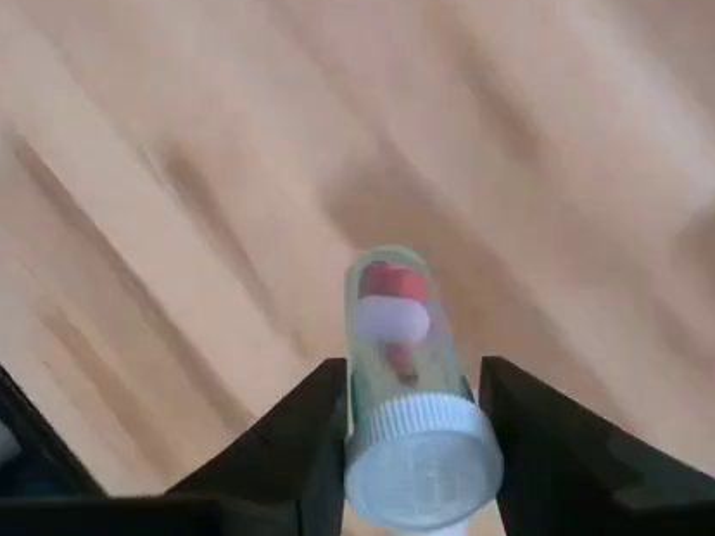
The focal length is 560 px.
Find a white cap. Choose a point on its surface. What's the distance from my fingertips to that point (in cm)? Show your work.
Where the fingertips would meet: pixel (425, 379), depth: about 10.9 cm
White cap: pixel (423, 459), depth: about 8.3 cm
Forward = object depth - fingertip depth = 8.3 - 10.9 = -2.6 cm
Right of the fingertips: about -0.3 cm
Down from the fingertips: about 0.8 cm
Total distance = sqrt(forward^2 + right^2 + down^2) = sqrt((-2.6)^2 + (-0.3)^2 + 0.8^2) = 2.7 cm
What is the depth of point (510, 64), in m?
0.213
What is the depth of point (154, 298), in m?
0.262
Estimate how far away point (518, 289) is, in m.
0.224
